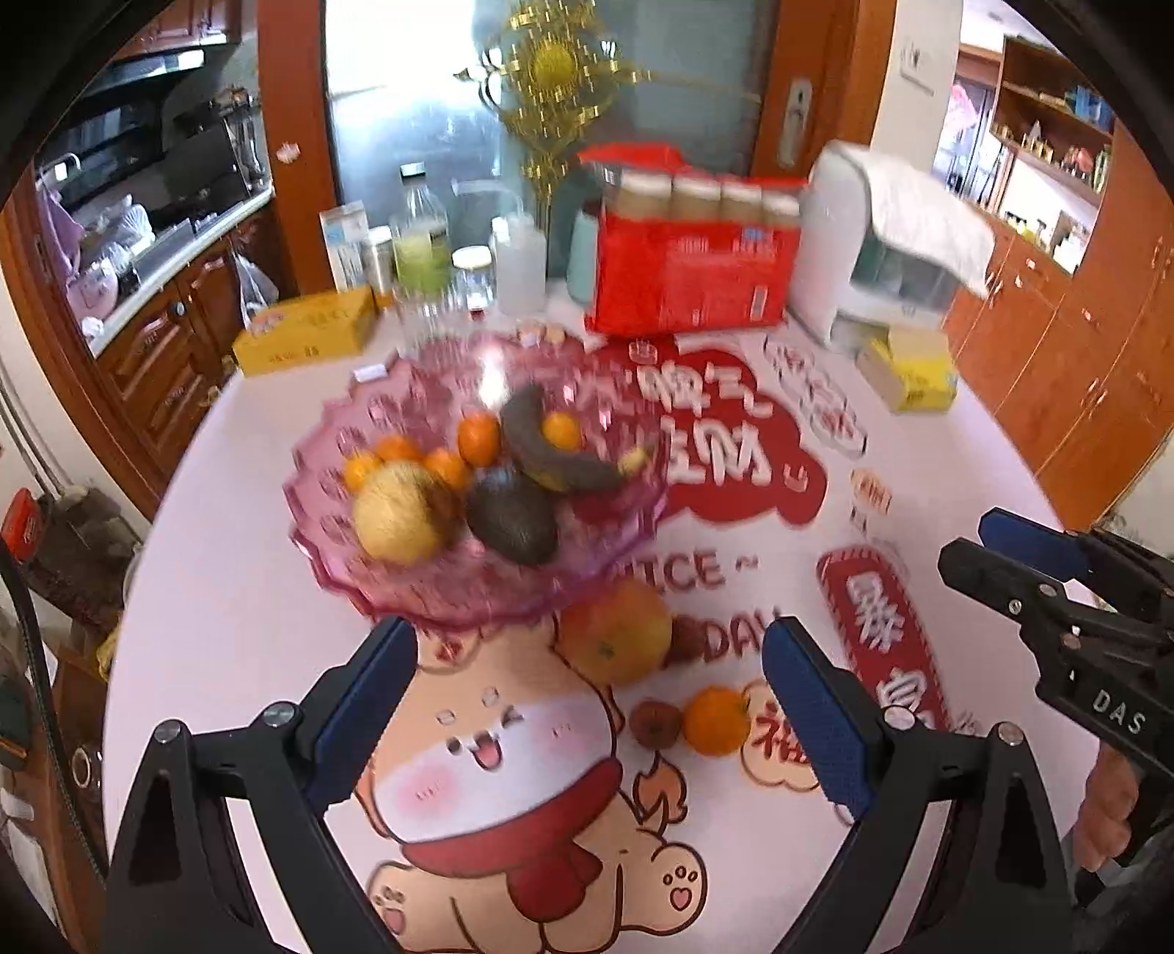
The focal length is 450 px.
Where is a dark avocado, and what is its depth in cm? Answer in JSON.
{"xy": [509, 517], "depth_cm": 28.8}
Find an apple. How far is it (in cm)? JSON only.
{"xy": [616, 643], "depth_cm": 24.4}
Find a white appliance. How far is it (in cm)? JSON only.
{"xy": [880, 257], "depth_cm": 42.3}
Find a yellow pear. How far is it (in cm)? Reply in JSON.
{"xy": [400, 514], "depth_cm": 26.0}
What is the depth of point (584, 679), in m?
0.278
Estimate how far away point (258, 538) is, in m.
0.320
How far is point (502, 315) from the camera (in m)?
0.543
